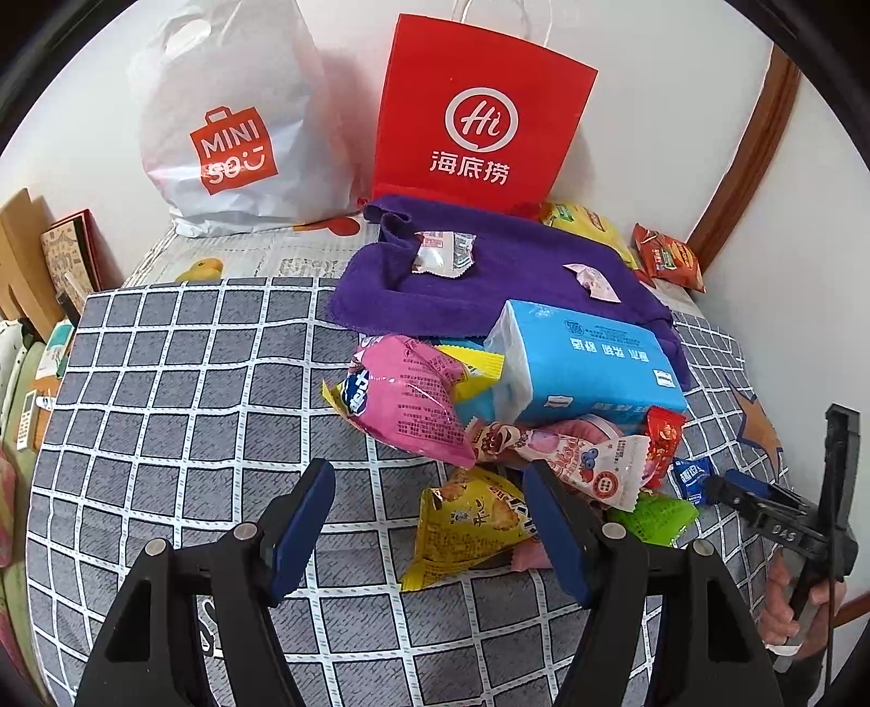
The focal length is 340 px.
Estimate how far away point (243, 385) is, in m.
0.209
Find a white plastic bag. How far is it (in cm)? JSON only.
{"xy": [229, 125], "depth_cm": 21.7}
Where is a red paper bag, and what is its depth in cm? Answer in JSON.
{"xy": [479, 115], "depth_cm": 28.7}
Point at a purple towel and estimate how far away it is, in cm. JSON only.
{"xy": [506, 261], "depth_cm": 37.2}
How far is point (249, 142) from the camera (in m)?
0.241
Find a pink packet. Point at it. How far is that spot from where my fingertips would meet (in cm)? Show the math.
Where the fingertips would meet: at (428, 465), depth ≈ 13.1 cm
Pink packet: at (419, 397), depth ≈ 16.8 cm
Forward = object depth − fingertip depth = 16.8 − 13.1 = 3.7 cm
Right of the fingertips ≈ -0.5 cm
Down from the fingertips ≈ -2.5 cm
Straight-line distance = √(forward² + right² + down²) = √(3.7² + (-0.5)² + (-2.5)²) = 4.5 cm
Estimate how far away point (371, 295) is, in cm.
24.3
